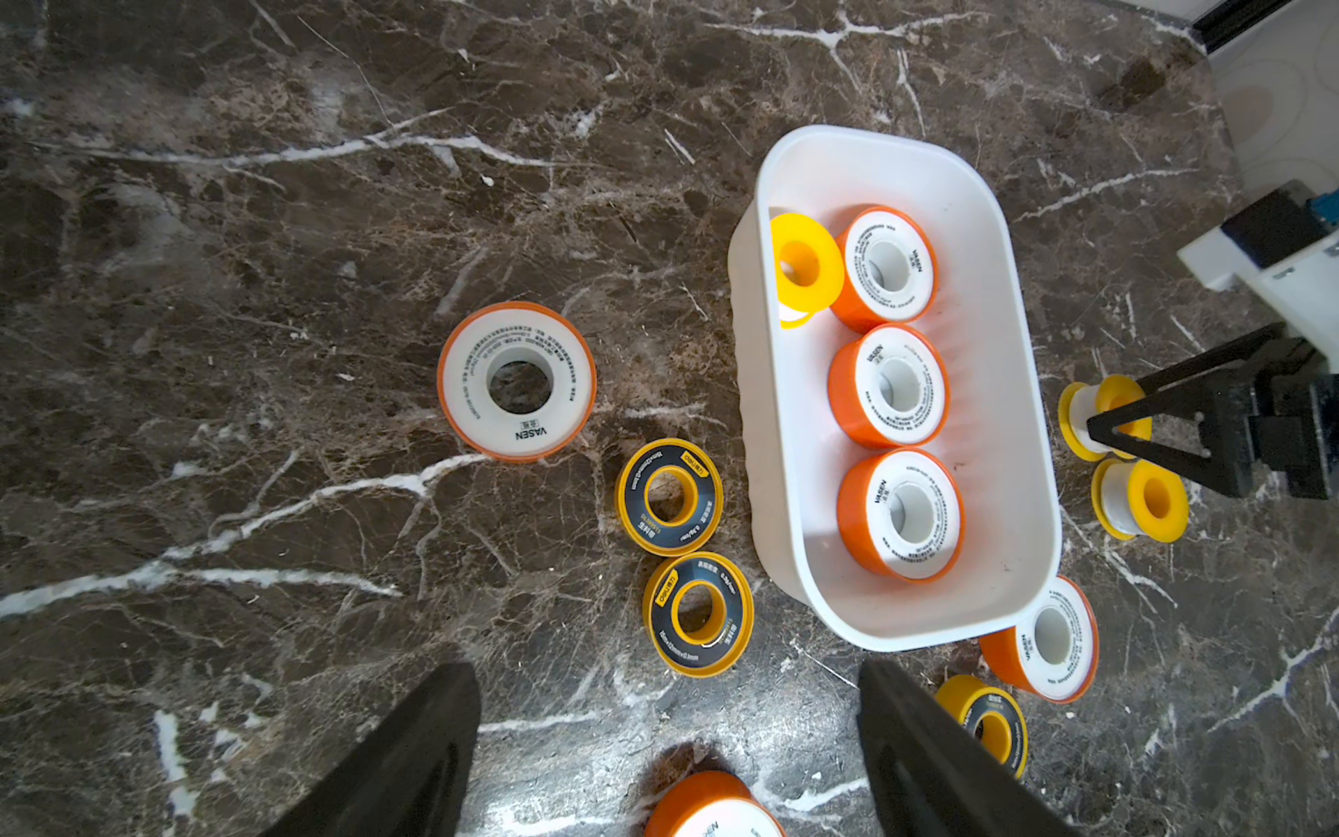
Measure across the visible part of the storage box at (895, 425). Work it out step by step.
Physical span ≈ 24.5 cm
Opposite edges: (866, 132), (918, 647)
Span in pixels = √((918 - 866)² + (647 - 132)²) = 518 px
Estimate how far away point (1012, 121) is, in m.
0.40
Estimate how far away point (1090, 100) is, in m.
0.43
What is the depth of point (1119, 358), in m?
0.39
